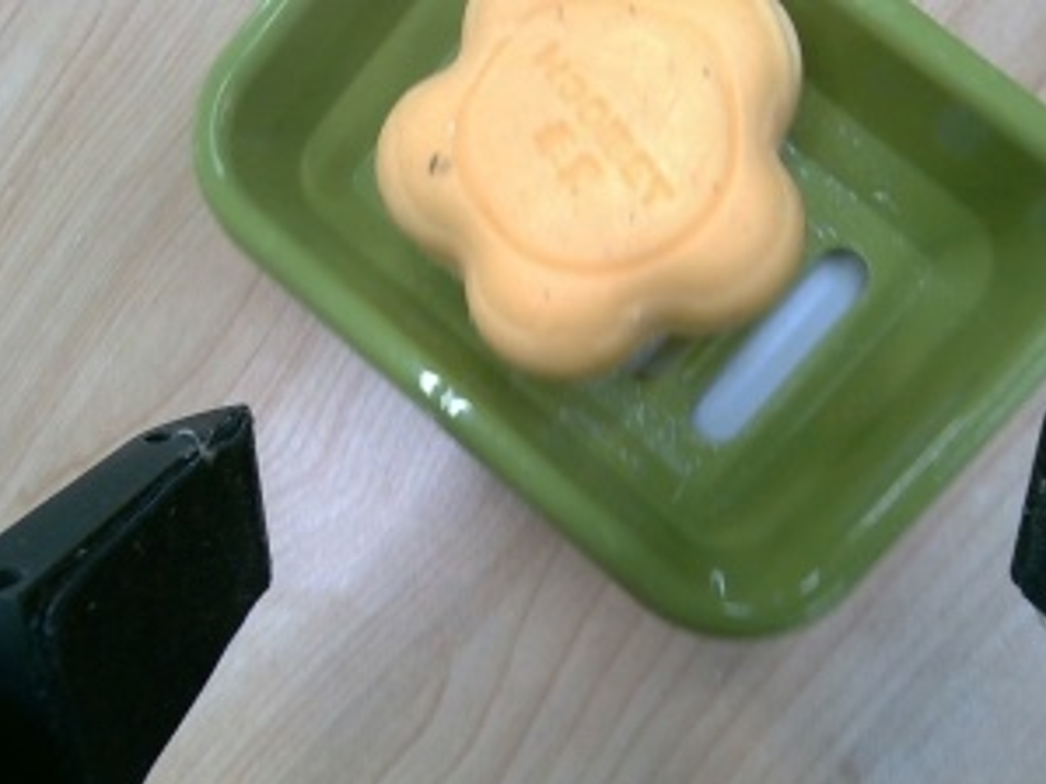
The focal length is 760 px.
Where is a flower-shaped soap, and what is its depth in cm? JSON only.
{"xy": [589, 183], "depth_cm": 10.3}
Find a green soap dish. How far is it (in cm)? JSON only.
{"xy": [960, 187], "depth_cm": 12.2}
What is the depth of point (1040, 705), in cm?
14.2
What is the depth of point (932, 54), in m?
0.110
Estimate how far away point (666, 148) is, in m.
0.102
